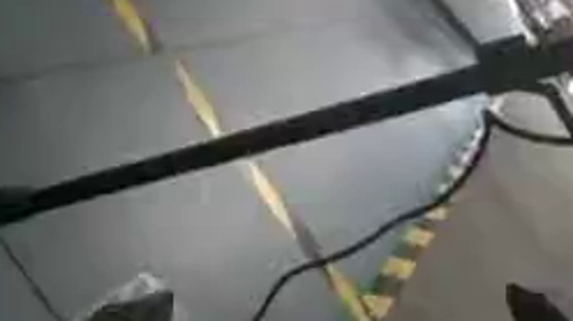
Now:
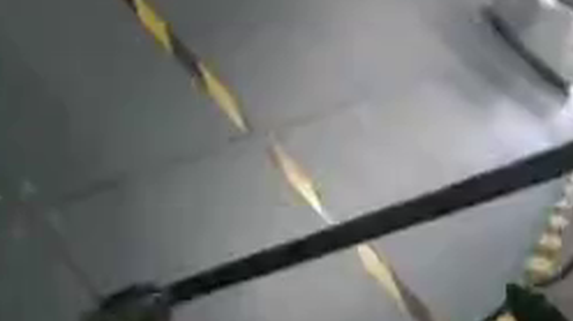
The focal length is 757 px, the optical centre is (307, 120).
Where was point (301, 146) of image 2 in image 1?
[206, 70]
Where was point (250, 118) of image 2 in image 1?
[156, 37]
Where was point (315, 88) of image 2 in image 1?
[226, 15]
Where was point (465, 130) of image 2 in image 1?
[375, 75]
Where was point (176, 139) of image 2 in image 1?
[72, 47]
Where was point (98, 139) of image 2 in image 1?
out of view
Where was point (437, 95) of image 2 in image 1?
[351, 38]
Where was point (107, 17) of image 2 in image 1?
out of view
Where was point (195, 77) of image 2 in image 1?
out of view
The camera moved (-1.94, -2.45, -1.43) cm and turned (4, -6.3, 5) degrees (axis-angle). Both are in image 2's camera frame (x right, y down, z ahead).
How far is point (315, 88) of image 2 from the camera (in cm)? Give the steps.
Same point in image 1: (226, 15)
Lens distortion: small
Corrected for the turn = (226, 15) rotated by (-4, 6.3, -5) degrees = (303, 73)
Parallax in y = 73 - 88 = -15 px
Pixels from centre = 73 - 120 = -47 px
Depth = (focal length · move down - pixels from centre · move ahead) / parallax = (757 · (-2.45) - (-47) · (-1.43)) / (-15) = (-1854.65 - 67.21) / (-15) = -1921.86 / (-15) = 128.1 cm
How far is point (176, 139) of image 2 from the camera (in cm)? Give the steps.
Same point in image 1: (72, 47)
Lens distortion: small
Corrected for the turn = (72, 47) rotated by (-4, 6.3, -5) degrees = (158, 118)
Parallax in y = 118 - 139 = -21 px
Pixels from centre = 118 - 120 = -2 px
Depth = (focal length · move down - pixels from centre · move ahead) / parallax = (757 · (-2.45) - (-2) · (-1.43)) / (-21) = (-1854.65 - 2.86) / (-21) = -1857.51 / (-21) = 88.5 cm
